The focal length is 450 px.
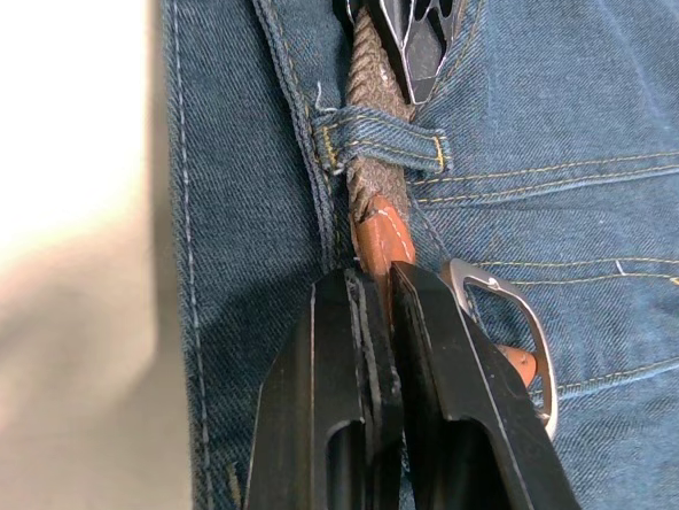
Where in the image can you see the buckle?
[515, 327]

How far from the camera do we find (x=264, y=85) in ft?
0.357

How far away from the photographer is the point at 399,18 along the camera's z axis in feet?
0.371

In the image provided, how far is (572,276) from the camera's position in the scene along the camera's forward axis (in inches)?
5.71

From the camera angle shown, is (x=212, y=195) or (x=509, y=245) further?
(x=509, y=245)

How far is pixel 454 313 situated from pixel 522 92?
0.116 meters

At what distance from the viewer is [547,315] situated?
134 mm

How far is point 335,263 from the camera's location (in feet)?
0.336

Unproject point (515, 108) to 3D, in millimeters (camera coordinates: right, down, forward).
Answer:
(60, -49, 152)

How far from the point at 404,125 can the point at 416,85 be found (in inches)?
0.55

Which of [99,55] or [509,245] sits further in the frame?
[509,245]

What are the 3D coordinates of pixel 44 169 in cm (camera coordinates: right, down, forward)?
(-6.5, -1.9, 9.8)

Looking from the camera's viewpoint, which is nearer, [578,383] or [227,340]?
[227,340]

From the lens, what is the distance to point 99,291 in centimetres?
9.7

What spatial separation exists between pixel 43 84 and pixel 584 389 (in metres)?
0.165

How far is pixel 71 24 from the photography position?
10.6 centimetres

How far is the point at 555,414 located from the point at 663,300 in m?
0.086

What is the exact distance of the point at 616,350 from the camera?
0.146 metres
